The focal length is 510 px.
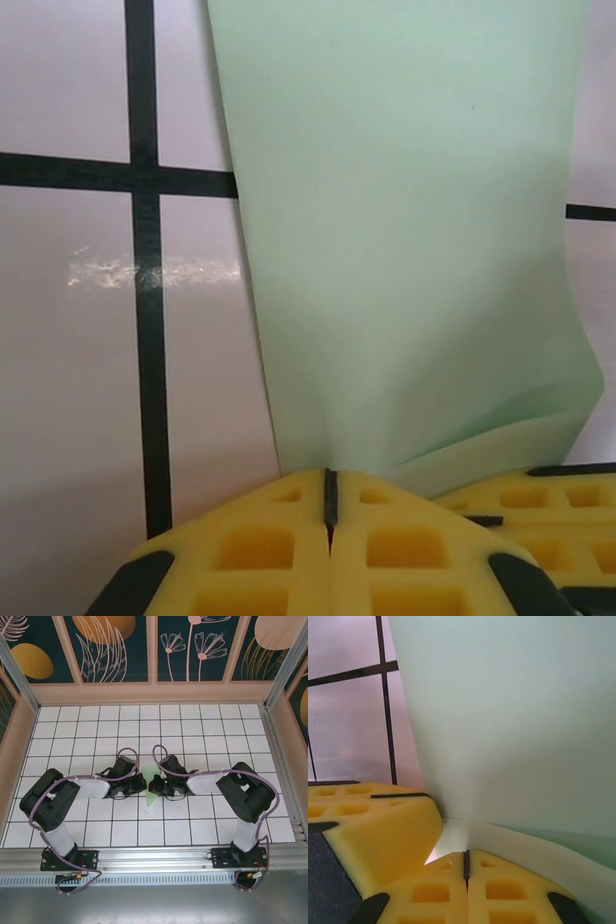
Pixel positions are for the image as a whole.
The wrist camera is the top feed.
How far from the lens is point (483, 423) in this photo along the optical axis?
0.12 meters

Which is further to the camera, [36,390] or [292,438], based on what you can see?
[292,438]

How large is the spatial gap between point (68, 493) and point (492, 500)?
0.08m

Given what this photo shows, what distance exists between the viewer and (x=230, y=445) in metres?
0.08

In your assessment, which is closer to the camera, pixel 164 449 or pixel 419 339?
pixel 164 449

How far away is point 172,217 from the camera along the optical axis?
75 millimetres

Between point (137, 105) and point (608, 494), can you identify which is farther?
point (608, 494)

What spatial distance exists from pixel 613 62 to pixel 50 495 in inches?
6.62

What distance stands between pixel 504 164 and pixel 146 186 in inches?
3.28

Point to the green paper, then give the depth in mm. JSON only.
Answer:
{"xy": [403, 231], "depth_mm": 100}

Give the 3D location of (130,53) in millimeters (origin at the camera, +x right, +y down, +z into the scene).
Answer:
(-24, -34, 69)

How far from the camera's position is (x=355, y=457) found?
3.91 inches

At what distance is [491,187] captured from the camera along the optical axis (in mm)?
114

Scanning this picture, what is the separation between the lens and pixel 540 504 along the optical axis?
0.353 feet

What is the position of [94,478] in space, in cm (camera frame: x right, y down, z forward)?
(-3.0, 2.4, 7.2)

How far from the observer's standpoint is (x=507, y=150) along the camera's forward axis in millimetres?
116

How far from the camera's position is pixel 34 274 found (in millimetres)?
66

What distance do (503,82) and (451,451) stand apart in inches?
3.33
